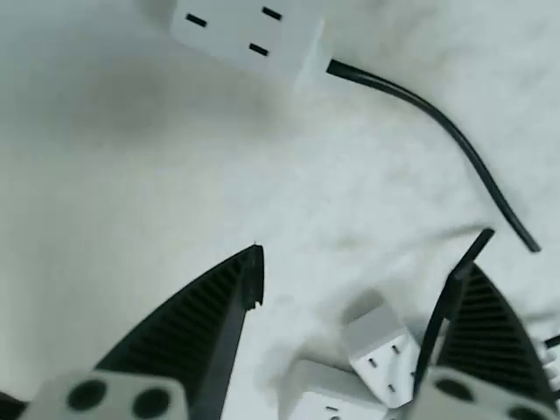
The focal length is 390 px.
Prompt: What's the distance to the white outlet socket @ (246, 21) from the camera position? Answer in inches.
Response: The camera is 5.1 inches from the white outlet socket @ (246, 21).

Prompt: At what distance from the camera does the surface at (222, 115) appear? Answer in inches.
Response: Approximately 6.1 inches.

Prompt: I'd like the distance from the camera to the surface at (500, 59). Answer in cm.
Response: About 16.2 centimetres.

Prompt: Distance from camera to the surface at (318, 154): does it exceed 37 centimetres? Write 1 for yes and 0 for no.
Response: 0

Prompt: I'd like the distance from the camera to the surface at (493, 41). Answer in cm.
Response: Estimated at 16.0 centimetres.

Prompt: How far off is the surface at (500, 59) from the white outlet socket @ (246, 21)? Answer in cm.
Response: That's roughly 10.6 centimetres.

